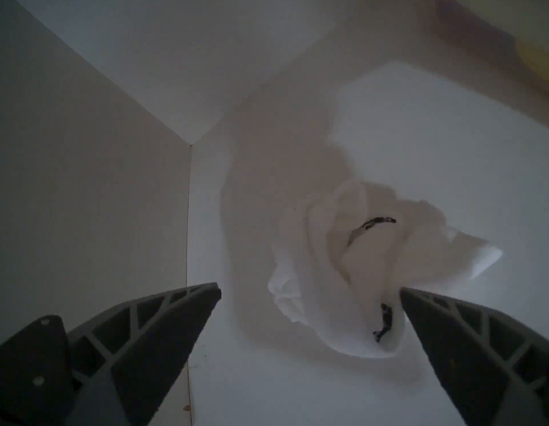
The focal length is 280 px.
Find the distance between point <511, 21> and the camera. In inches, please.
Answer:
5.3 inches
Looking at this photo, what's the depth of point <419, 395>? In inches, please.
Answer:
4.9 inches
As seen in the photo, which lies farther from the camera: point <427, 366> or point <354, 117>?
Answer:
Point <354, 117>
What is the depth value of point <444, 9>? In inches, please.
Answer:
7.9 inches
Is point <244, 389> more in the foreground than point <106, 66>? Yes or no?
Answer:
Yes
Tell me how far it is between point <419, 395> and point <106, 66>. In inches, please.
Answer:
19.2 inches
